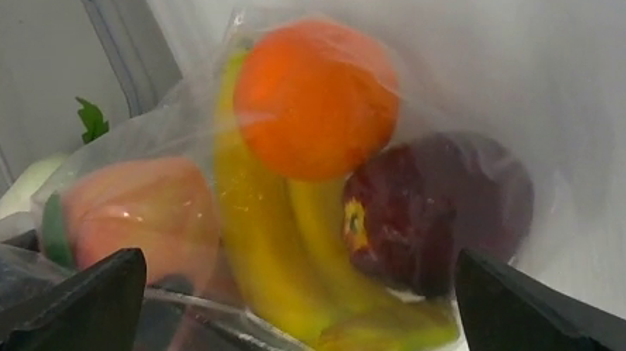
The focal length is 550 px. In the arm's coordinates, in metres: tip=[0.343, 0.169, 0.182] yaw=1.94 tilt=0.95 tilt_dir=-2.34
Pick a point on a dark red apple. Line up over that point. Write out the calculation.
Dark red apple: at (437, 196)
Where the gripper would land: (407, 229)
Gap right in the picture ~ 0.010 m
Gap up in the picture ~ 0.013 m
Picture right, in the arm's axes = (cos(yaw), sin(yaw)) = (cos(1.94), sin(1.94)) = (-0.361, 0.933)
Picture up, in the arm's axes = (-sin(yaw), cos(yaw)) = (-0.933, -0.361)
Move = gap right * picture right + gap up * picture up = 0.010 * (-0.361, 0.933) + 0.013 * (-0.933, -0.361) = (-0.016, 0.005) m
Goal = tip + move = (0.343, 0.169) + (-0.016, 0.005) = (0.327, 0.174) m
Distance to move = sqrt((-0.016)**2 + 0.005**2) = 0.017 m
Lined up already (within 0.02 m)? 0.017 < 0.02, so yes
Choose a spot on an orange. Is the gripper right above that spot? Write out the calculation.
Orange: at (316, 102)
Where the gripper would land: (407, 229)
Gap right in the picture ~ -0.037 m
Gap up in the picture ~ 0.053 m
Picture right, in the arm's axes = (cos(yaw), sin(yaw)) = (cos(1.94), sin(1.94)) = (-0.361, 0.933)
Picture up, in the arm's axes = (-sin(yaw), cos(yaw)) = (-0.933, -0.361)
Move = gap right * picture right + gap up * picture up = -0.037 * (-0.361, 0.933) + 0.053 * (-0.933, -0.361) = (-0.036, -0.054) m
Goal = tip + move = (0.343, 0.169) + (-0.036, -0.054) = (0.307, 0.115) m
Distance to move = sqrt((-0.036)**2 + (-0.054)**2) = 0.065 m
Lined up (within 0.02 m)? 0.065 >= 0.02, so no
